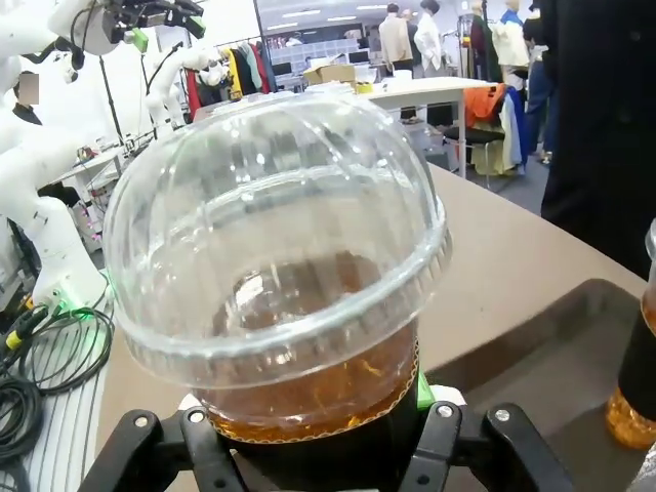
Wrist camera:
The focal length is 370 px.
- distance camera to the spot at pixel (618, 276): 34.0 cm
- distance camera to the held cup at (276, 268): 7.5 cm
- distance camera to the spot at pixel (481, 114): 270.8 cm
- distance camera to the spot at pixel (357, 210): 7.7 cm
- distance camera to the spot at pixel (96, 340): 61.0 cm
